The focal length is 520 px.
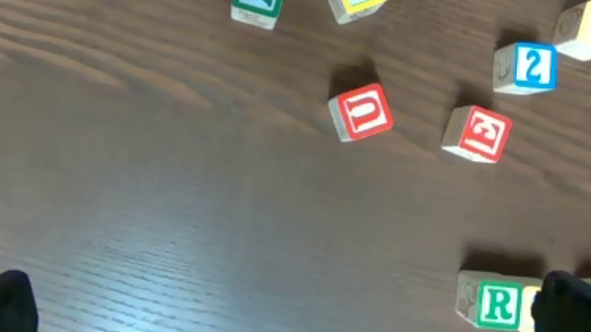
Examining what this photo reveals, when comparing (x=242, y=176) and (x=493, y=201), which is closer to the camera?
(x=242, y=176)

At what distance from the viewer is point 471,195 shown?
369 mm

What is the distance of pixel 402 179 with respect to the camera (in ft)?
1.188

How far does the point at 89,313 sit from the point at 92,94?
0.470 ft

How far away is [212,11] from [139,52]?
5.7 centimetres

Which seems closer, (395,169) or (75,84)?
(75,84)

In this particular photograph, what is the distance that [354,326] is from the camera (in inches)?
14.19

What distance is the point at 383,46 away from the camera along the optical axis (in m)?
0.358

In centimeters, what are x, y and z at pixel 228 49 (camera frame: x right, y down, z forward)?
(-4.6, -8.0, 34.5)

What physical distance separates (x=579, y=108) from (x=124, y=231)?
13.15 inches

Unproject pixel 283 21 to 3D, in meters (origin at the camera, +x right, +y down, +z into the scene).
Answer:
(-0.008, -0.100, 0.349)

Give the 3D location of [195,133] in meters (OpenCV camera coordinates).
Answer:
(-0.068, -0.022, 0.343)

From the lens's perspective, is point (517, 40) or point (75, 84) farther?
point (517, 40)

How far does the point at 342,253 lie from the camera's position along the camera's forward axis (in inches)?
14.10

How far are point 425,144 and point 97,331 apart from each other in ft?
0.830

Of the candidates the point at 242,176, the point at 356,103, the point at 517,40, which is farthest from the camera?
the point at 517,40

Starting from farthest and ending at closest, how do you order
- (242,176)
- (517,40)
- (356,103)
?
(517,40)
(242,176)
(356,103)

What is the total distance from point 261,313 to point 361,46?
0.638 ft

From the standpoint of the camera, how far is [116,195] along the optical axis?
33.8cm

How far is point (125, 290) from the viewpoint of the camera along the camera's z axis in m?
0.340

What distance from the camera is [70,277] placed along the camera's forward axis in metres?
0.336

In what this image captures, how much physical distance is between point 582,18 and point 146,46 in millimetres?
297

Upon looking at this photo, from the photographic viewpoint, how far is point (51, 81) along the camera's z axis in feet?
1.086
